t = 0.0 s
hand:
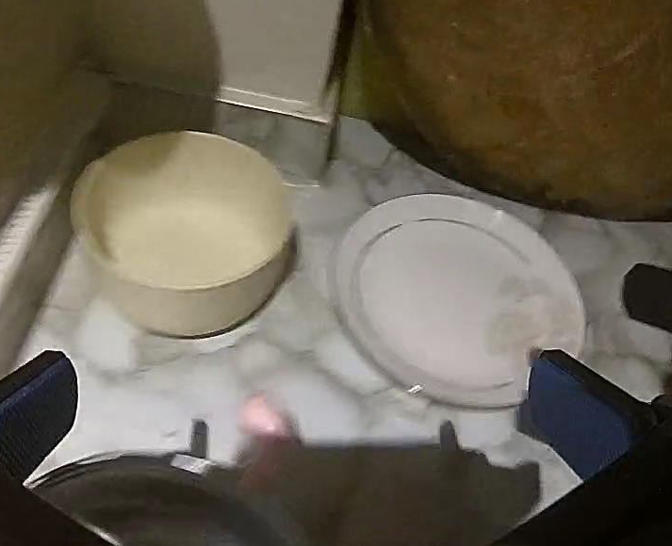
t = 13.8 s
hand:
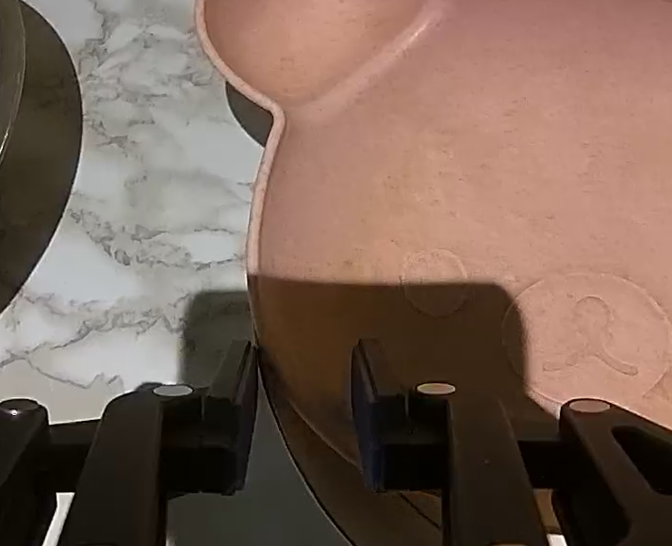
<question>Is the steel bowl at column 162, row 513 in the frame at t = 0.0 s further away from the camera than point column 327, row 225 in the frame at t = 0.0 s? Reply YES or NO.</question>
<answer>NO</answer>
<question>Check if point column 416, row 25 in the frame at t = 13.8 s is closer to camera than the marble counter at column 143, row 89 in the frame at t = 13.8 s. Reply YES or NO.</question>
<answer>YES</answer>
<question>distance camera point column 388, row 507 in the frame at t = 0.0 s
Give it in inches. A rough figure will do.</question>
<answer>13in</answer>
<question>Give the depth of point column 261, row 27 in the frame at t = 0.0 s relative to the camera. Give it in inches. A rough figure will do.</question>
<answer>15in</answer>
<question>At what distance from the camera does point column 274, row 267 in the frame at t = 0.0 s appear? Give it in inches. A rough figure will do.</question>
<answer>14in</answer>
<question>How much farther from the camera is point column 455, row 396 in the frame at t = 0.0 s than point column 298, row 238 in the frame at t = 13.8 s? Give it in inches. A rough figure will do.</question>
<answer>8in</answer>
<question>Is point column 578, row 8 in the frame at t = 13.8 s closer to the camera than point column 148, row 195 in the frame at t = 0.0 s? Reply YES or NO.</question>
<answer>YES</answer>
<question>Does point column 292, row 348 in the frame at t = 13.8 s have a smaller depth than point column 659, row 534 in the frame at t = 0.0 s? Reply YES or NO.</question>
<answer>NO</answer>
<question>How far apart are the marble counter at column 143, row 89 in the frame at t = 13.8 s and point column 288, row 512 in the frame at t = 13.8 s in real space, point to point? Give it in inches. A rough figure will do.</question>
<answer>6in</answer>
